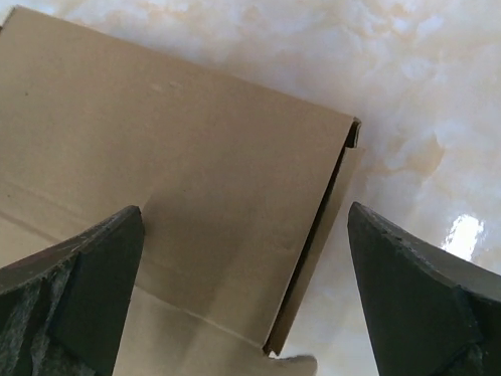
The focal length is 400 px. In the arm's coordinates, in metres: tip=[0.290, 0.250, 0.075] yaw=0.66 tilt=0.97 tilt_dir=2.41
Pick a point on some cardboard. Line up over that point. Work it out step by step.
Cardboard: at (76, 123)
Spot straight below the gripper: (246, 214)
Error right in the picture ≈ -0.075 m
Error up in the picture ≈ 0.038 m
Picture right, in the arm's axes = (cos(yaw), sin(yaw)) = (cos(0.66), sin(0.66)) = (0.790, 0.613)
Picture up, in the arm's axes = (-sin(yaw), cos(yaw)) = (-0.613, 0.790)
Move = error right · picture right + error up · picture up = -0.075 · (0.790, 0.613) + 0.038 · (-0.613, 0.790) = (-0.083, -0.016) m
New position = tip + move = (0.290, 0.250) + (-0.083, -0.016) = (0.207, 0.234) m
Length of the move = √((-0.083)² + (-0.016)²) = 0.085 m
Lined up already (within 0.02 m)? 0.085 ≥ 0.02, so no
